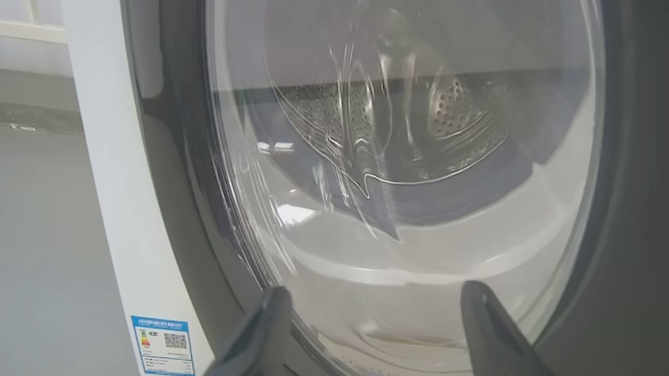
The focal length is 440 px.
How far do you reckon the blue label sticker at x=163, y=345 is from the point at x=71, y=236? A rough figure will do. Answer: 422 millimeters
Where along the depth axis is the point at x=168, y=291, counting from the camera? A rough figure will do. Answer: 511 millimeters
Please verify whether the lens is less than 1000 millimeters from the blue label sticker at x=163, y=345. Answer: yes
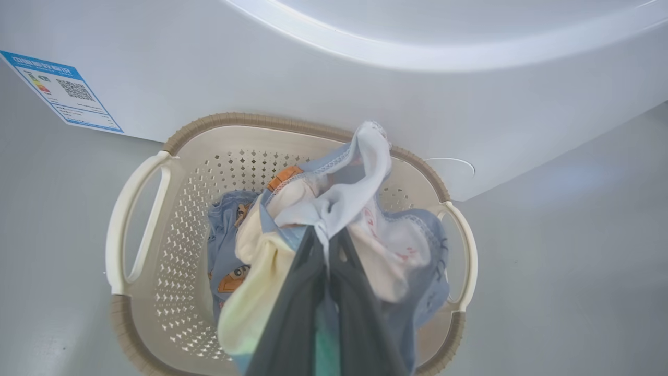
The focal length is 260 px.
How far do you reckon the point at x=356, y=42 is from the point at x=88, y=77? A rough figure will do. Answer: 236 millimeters
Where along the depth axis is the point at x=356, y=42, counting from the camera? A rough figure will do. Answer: 197 millimeters
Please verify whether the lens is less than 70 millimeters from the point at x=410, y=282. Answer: no
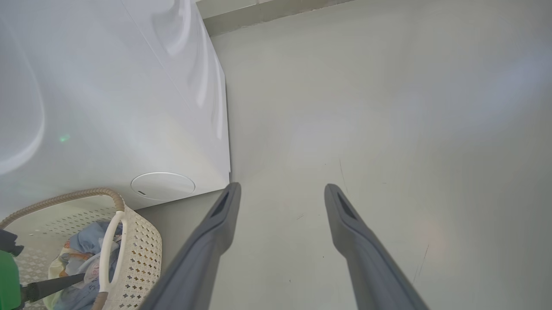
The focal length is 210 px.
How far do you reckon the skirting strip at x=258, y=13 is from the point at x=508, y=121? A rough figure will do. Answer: 838 millimeters
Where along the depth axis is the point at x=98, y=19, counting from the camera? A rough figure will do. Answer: 168 millimeters
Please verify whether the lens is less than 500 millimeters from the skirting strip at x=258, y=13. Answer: no
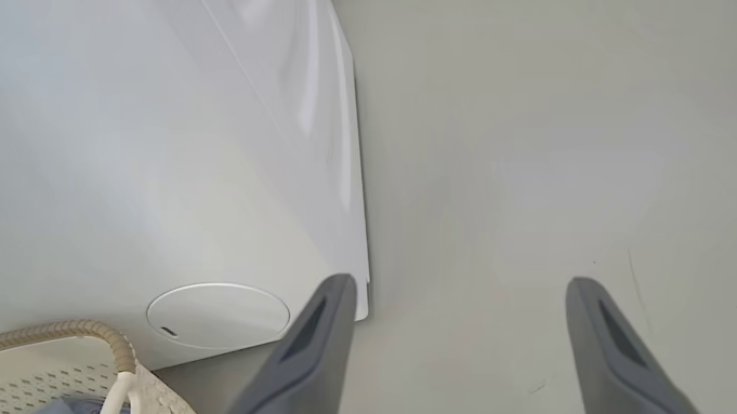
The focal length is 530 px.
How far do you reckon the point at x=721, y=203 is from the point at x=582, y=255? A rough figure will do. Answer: 131 millimeters
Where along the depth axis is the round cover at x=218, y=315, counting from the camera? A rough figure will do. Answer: 437 millimeters
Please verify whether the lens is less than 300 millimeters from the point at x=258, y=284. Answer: no
